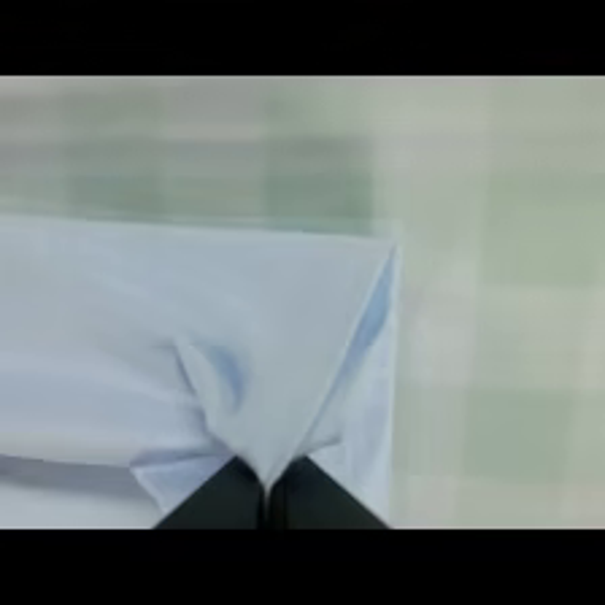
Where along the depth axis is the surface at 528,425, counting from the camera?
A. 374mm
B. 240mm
B
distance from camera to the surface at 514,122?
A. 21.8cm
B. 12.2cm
A
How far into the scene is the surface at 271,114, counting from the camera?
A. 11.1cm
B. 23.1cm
B
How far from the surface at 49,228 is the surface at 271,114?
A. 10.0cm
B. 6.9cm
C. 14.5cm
A
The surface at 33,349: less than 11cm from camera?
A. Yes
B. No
B
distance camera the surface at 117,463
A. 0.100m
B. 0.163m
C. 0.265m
C
